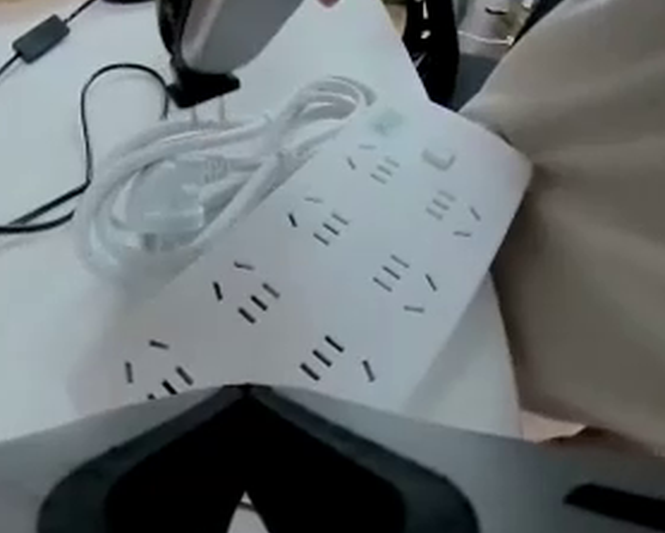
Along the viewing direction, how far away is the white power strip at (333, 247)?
14.4 centimeters
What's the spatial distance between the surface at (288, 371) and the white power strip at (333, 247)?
5.0 centimeters
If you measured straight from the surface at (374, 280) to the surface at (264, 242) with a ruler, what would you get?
4.5 centimeters
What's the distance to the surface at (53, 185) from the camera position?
17.0 centimeters
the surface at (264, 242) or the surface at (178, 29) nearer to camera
the surface at (178, 29)
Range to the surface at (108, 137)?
19.5 centimeters
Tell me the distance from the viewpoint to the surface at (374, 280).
14.0 centimeters
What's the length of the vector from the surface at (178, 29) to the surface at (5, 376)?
16.4 centimeters
